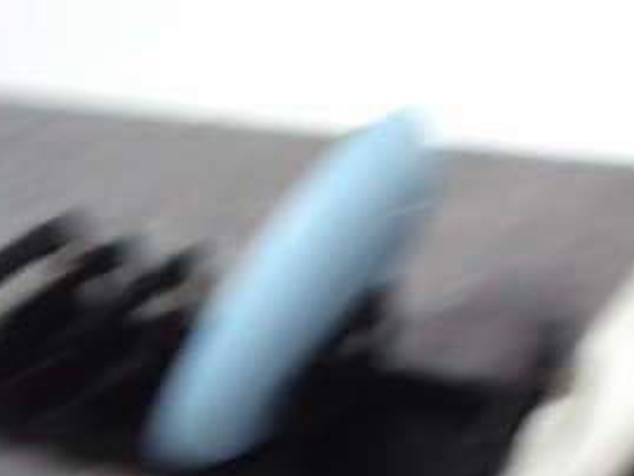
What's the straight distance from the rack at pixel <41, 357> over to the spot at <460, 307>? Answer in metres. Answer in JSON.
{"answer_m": 0.247}
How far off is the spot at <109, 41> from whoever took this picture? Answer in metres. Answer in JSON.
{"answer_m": 1.003}
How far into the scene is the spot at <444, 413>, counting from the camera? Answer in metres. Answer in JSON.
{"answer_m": 0.566}
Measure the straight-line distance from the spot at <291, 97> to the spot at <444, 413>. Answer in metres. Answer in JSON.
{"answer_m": 0.445}
